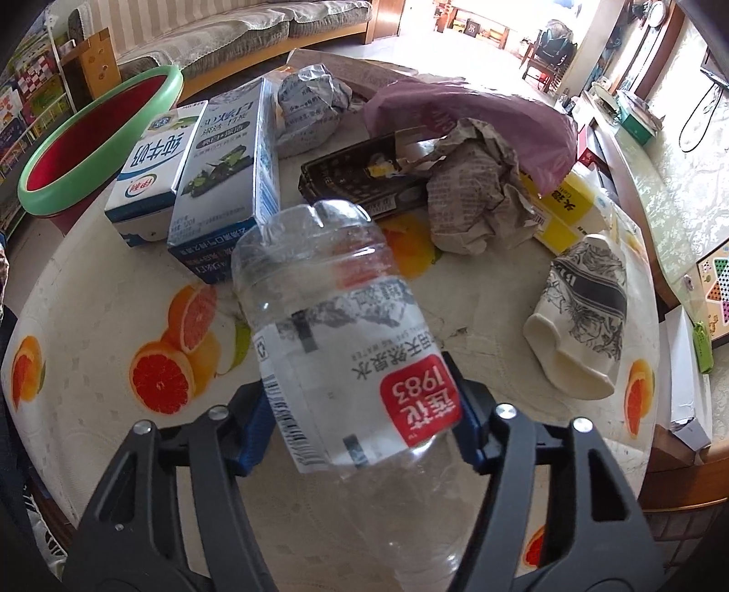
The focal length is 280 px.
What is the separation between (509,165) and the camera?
0.128 m

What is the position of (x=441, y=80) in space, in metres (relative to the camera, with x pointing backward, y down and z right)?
(-0.172, -0.163, 0.062)

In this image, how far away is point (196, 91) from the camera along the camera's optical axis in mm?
772

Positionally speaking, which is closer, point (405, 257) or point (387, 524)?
point (387, 524)

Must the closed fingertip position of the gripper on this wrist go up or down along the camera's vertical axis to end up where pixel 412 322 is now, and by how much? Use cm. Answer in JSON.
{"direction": "up", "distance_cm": 2.5}

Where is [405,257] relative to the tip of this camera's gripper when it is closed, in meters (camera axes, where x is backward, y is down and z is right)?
(-0.026, -0.052, 0.023)

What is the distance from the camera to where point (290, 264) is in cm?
7.9

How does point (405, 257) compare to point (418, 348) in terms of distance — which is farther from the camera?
point (405, 257)

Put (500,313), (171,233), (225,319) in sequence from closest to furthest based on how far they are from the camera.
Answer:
(171,233), (225,319), (500,313)

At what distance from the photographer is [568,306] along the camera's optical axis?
128 millimetres

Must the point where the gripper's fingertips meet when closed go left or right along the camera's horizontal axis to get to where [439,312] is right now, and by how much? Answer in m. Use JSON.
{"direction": "right", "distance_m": 0.039}

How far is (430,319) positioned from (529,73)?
324.7 centimetres

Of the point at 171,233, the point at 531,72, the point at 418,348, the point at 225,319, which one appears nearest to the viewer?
the point at 418,348

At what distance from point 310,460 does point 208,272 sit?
9.8cm

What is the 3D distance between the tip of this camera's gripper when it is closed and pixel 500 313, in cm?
8.3

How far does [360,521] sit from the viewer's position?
0.091 meters

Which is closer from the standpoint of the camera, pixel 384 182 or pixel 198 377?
pixel 198 377

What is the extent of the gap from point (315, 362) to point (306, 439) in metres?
0.024

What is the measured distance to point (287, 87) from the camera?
0.154 metres

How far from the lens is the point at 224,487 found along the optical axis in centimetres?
4.6

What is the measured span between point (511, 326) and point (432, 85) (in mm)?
154

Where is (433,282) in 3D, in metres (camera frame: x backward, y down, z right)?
(-0.150, -0.002, 0.039)

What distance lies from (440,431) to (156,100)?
0.319 m

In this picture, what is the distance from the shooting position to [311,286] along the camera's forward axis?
0.077m

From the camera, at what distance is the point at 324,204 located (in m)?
0.087

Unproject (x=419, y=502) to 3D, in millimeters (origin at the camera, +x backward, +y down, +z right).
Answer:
(-98, 100, 26)

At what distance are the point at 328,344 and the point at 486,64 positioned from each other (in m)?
2.945
